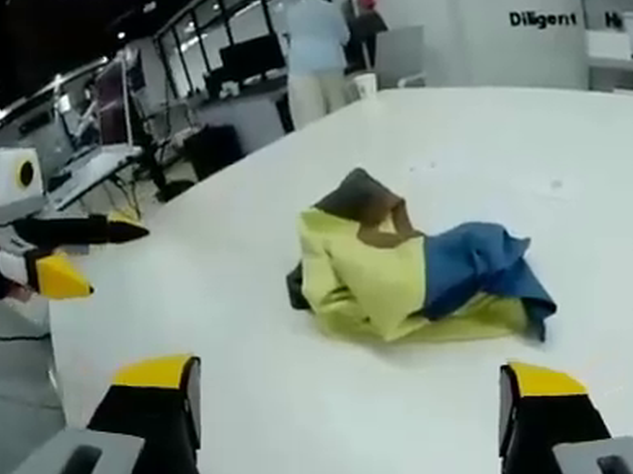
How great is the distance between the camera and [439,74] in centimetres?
225.9

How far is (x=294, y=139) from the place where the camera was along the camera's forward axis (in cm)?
87.3

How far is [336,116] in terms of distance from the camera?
96.9 centimetres

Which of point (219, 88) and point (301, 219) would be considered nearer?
point (301, 219)

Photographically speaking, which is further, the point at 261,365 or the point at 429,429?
the point at 261,365

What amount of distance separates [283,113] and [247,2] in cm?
305.7

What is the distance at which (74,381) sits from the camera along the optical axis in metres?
0.32

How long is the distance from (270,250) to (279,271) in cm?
5.4

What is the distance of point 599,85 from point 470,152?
207.0cm

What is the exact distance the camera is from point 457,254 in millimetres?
248

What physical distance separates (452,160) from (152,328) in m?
0.50

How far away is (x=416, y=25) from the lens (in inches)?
76.25

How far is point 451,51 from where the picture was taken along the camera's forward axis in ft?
6.91

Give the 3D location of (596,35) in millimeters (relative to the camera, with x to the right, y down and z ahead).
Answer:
(1475, -1049, 1137)

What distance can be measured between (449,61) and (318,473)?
262.2 cm

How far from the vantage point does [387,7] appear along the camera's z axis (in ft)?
7.17

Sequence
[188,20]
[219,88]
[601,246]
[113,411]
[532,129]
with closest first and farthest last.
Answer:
[113,411]
[601,246]
[532,129]
[219,88]
[188,20]

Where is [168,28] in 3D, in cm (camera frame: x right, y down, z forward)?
(-290.3, -385.7, 524.4)

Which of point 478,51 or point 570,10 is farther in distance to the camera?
point 478,51

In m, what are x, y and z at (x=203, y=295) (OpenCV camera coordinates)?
(-0.138, 0.073, 0.402)

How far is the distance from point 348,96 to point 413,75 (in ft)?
1.59

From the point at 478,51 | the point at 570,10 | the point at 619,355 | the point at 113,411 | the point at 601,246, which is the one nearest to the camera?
the point at 113,411

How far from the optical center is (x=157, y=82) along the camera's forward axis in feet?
18.00
